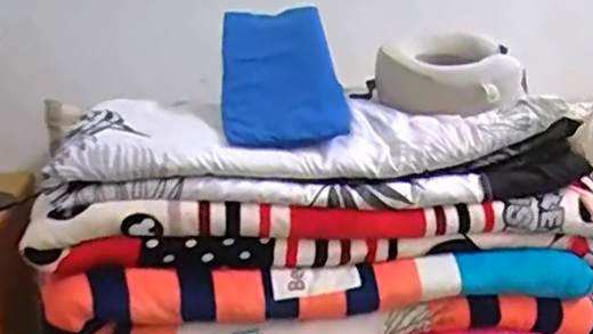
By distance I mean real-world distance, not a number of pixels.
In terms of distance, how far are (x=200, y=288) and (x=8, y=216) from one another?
55.7cm

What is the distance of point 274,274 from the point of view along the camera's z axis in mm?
1056

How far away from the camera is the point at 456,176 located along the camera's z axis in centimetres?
108.0

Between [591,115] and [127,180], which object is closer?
[127,180]

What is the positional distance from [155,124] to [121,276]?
0.256 m

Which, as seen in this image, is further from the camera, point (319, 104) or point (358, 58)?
point (358, 58)

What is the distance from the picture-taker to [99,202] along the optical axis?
1.016m

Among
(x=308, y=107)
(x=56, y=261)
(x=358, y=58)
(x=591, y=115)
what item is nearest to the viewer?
(x=56, y=261)

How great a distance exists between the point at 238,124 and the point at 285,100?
0.100m

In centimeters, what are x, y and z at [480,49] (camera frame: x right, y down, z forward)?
(33.3, -21.2, 124.2)

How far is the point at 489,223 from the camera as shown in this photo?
3.571 ft

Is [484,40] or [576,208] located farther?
[484,40]

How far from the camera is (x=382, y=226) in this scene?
1080mm

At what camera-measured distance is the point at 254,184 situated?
104.2 centimetres

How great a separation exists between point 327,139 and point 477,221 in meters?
0.269

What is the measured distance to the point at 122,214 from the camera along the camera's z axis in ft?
3.320

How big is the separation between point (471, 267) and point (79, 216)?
60.7cm

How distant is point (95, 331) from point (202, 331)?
0.158 m

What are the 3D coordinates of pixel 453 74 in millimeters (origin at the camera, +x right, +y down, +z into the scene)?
(265, -156, 1165)

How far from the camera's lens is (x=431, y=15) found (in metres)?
1.999

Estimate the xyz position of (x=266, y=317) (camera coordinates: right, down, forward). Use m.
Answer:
(-0.046, 0.230, 1.056)

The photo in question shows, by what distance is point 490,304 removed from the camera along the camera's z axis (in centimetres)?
110.1

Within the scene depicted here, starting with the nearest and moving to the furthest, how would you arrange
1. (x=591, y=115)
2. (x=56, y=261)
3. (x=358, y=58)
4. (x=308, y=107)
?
1. (x=56, y=261)
2. (x=308, y=107)
3. (x=591, y=115)
4. (x=358, y=58)
